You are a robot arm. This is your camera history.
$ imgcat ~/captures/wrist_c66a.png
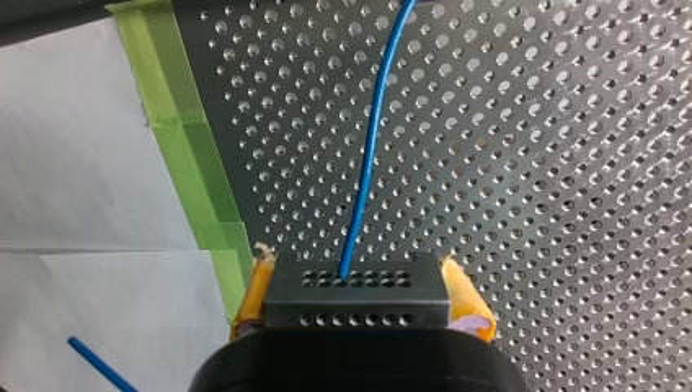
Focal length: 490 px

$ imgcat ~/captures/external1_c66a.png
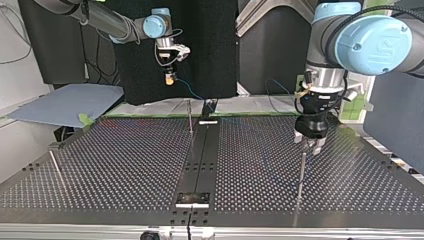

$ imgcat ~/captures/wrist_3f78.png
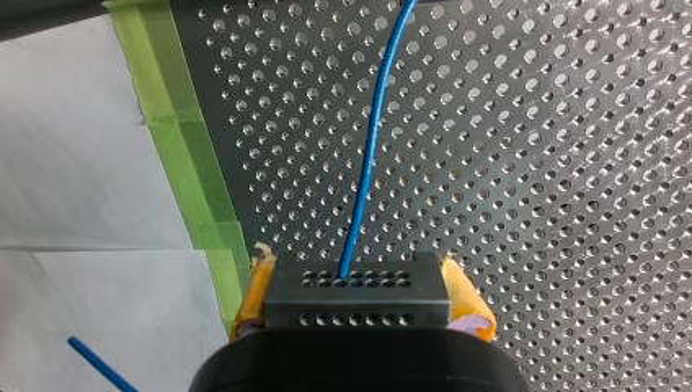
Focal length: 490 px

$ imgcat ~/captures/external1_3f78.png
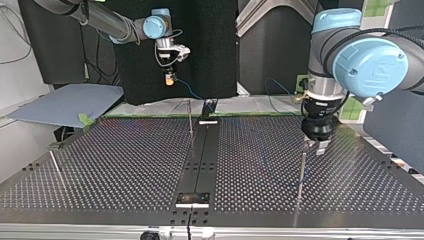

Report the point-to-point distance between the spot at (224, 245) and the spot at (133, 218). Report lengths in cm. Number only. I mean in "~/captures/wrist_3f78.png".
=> 8.9
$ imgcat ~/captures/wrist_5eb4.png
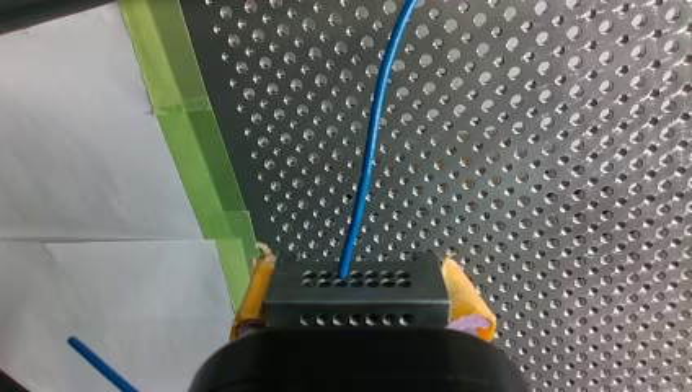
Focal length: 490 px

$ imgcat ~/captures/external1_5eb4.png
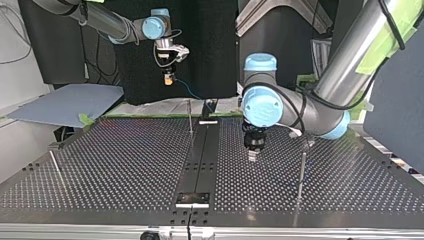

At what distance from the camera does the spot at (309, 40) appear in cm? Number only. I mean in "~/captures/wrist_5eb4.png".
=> 36.5
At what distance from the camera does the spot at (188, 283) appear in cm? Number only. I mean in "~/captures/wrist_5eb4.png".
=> 48.9
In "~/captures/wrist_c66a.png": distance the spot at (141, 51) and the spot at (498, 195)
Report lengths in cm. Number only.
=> 30.5
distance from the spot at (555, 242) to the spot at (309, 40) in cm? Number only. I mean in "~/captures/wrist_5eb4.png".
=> 25.4
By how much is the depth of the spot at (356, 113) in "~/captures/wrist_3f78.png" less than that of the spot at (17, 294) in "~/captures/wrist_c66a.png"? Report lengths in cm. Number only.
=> 15.3
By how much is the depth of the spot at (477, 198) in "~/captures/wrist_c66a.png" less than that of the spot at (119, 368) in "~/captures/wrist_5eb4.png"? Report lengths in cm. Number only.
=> 18.0
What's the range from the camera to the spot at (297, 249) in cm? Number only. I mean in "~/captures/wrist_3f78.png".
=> 44.0
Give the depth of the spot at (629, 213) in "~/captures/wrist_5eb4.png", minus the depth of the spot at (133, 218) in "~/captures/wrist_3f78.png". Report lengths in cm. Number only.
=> -7.5
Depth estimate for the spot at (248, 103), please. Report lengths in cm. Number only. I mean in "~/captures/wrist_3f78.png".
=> 39.1
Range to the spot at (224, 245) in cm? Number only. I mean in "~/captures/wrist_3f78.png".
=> 45.2
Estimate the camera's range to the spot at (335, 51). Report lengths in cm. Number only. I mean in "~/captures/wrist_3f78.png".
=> 36.5
